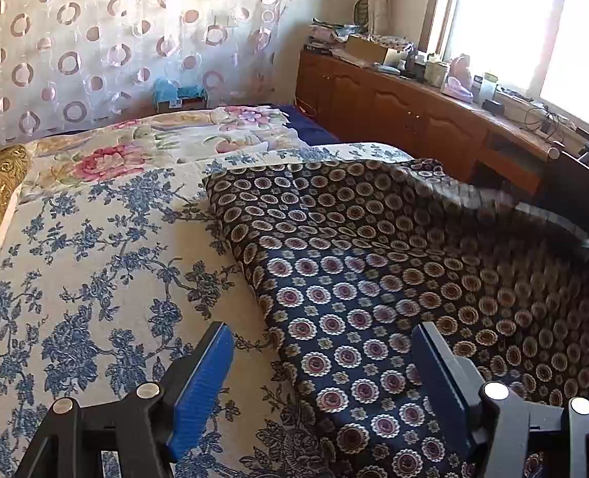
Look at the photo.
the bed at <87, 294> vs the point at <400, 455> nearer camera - the point at <400, 455>
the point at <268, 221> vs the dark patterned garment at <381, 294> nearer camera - the dark patterned garment at <381, 294>
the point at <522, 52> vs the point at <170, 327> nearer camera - the point at <170, 327>
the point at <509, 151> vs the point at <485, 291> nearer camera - the point at <485, 291>
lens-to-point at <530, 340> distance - 178 mm
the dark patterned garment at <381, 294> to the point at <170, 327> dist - 144 mm
